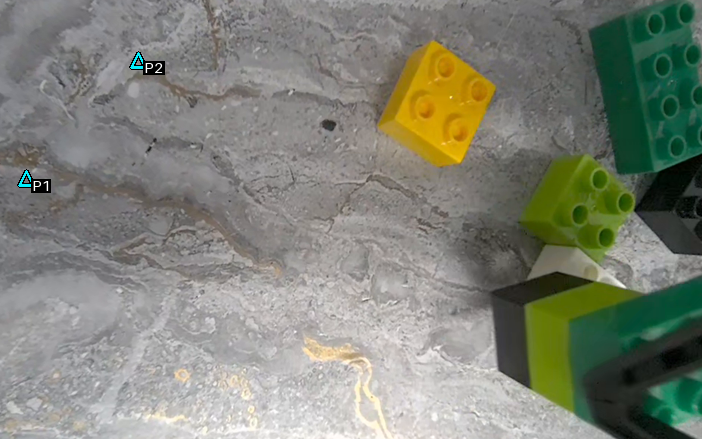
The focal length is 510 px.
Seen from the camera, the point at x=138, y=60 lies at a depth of 0.19 m.
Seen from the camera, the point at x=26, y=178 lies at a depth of 0.17 m.
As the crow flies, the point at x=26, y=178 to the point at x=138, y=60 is 0.06 m.
